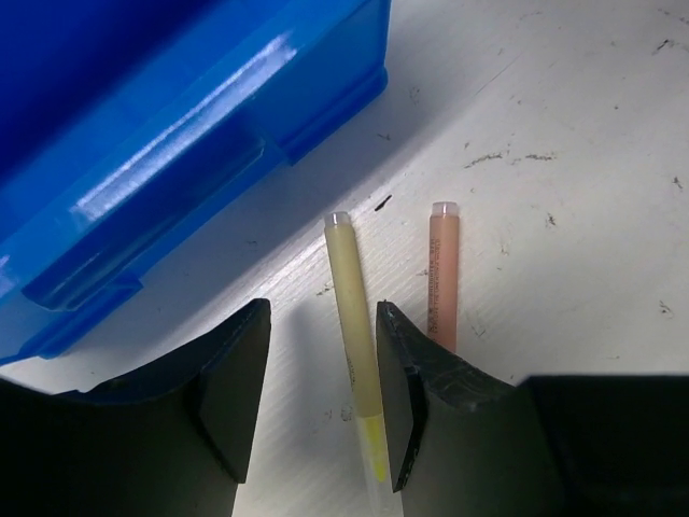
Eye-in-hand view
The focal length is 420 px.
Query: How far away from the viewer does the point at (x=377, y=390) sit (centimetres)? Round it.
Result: Around 17 centimetres.
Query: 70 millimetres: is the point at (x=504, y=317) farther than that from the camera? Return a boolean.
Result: True
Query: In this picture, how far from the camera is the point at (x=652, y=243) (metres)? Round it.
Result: Around 0.17 metres.
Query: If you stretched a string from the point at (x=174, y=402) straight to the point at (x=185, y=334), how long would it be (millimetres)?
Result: Around 118 millimetres.
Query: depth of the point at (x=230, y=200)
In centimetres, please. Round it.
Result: Around 18 centimetres.
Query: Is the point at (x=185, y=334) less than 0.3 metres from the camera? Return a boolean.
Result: True
